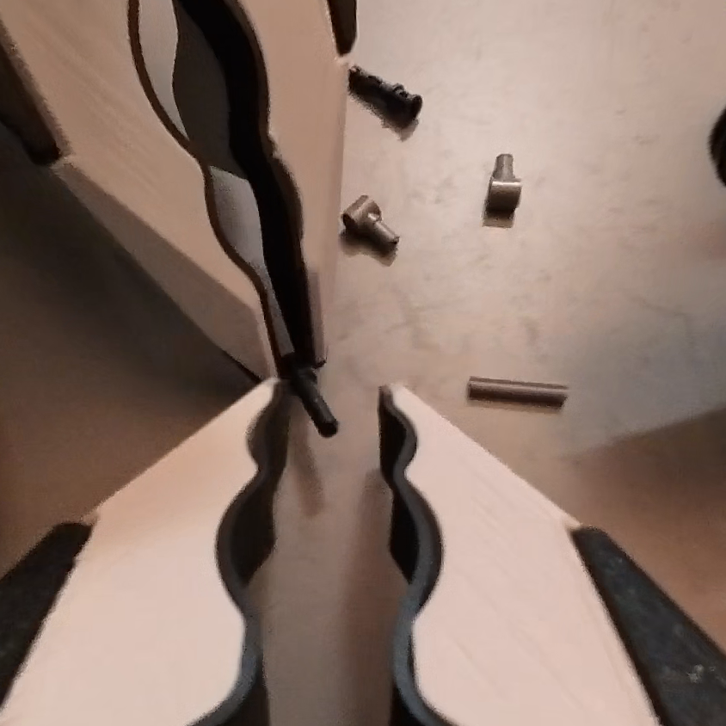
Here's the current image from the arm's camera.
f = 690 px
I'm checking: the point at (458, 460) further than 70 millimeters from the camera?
Yes.

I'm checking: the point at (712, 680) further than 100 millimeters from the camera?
No.

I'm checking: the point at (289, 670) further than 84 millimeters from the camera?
Yes.

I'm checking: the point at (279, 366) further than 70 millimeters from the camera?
Yes.

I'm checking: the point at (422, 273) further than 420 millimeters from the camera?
No.

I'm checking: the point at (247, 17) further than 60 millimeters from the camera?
Yes.

